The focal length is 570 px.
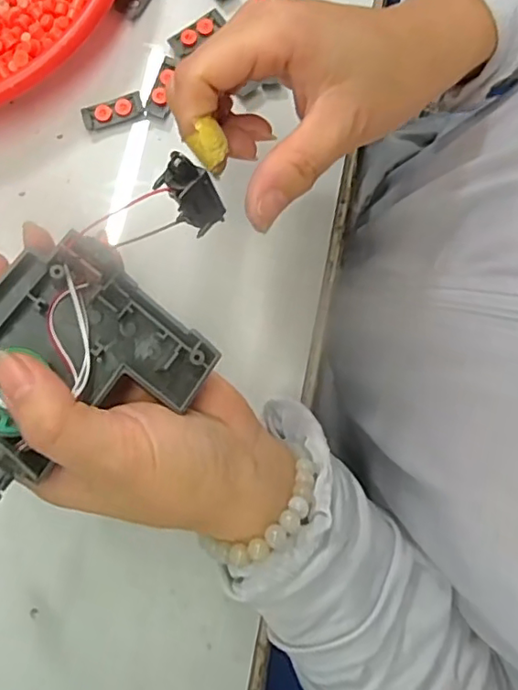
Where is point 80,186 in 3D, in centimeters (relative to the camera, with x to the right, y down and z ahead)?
(-10.0, -8.9, 29.3)

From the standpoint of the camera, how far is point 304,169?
19.1 centimetres

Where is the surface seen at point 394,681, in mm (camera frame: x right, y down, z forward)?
(47, 122, 274)

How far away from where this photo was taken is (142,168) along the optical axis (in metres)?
0.299

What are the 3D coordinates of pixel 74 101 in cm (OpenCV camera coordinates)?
(-10.4, -13.8, 28.7)

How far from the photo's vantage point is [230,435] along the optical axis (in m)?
0.231

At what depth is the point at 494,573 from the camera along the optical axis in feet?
0.741

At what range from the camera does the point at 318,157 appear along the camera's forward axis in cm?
19.1

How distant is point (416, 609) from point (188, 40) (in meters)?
0.291

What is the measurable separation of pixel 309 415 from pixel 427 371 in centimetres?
5.7

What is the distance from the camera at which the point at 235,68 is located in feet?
0.606

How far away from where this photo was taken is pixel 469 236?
236mm

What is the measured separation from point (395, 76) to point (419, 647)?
227 millimetres

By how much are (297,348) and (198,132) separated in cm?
15.2

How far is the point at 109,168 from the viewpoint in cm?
29.5

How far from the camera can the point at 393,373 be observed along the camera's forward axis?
0.287 m

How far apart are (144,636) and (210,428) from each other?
14.5 centimetres

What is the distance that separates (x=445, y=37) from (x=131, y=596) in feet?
0.962
